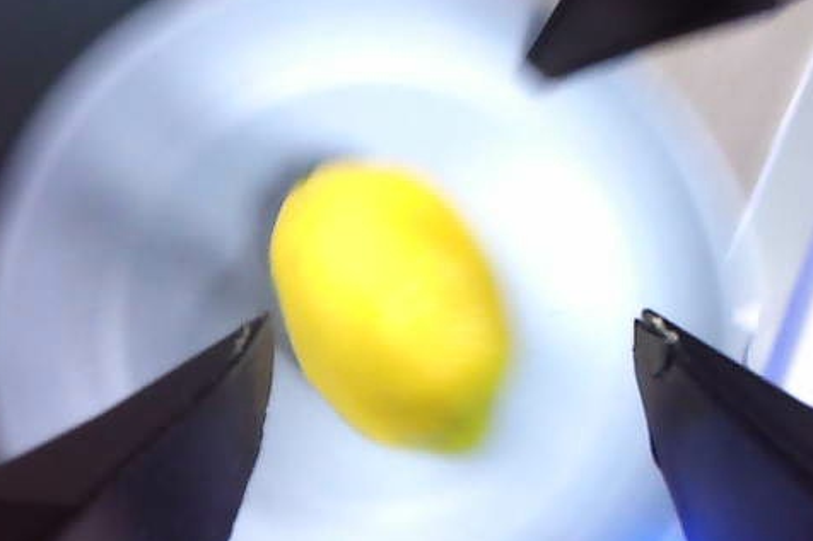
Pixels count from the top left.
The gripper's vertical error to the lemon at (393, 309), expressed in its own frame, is 2.9 cm down.
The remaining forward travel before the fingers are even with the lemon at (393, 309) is 6.0 cm.
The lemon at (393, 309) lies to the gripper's left.
